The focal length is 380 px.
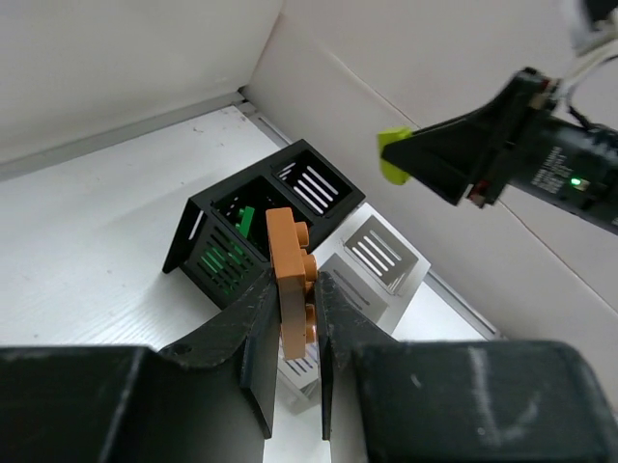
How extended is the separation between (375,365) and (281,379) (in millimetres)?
404

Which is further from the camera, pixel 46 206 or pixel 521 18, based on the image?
pixel 521 18

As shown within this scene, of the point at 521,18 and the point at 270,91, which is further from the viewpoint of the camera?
the point at 270,91

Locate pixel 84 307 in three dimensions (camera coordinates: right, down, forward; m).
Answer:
(-0.219, 0.068, 0.361)

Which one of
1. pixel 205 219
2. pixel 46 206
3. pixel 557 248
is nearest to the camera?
pixel 205 219

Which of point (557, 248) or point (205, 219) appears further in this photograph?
point (557, 248)

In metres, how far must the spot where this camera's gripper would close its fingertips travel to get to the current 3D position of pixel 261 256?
0.184

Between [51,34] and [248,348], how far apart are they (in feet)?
1.410

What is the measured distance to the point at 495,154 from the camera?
26.8 cm

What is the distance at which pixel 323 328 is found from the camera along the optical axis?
0.089 meters

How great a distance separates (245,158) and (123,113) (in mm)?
180

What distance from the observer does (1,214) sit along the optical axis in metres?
0.373

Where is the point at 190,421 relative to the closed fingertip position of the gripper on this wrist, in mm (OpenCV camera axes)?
(-10, 8, -101)

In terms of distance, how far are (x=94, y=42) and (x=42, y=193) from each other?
172mm

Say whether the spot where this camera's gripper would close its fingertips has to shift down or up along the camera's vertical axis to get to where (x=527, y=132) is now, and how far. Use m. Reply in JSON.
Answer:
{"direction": "up", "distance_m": 0.086}

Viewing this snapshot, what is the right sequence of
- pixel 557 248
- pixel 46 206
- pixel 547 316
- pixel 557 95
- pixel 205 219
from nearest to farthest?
pixel 557 95
pixel 205 219
pixel 46 206
pixel 557 248
pixel 547 316

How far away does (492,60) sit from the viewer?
51.4 cm

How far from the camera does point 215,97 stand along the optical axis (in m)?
0.667

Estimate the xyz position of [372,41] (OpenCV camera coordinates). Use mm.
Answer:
(94, -302, 581)

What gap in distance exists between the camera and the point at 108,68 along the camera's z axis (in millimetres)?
442

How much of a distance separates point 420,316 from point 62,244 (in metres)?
0.478

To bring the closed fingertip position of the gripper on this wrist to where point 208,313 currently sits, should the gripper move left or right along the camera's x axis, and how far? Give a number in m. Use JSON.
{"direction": "left", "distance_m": 0.109}

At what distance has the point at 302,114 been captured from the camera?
2.282ft

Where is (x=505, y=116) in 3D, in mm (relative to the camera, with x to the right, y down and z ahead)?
(130, -81, 252)

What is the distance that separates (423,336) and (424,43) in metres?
0.428

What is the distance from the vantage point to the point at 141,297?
392 millimetres

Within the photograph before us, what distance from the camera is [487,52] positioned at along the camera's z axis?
0.513 m
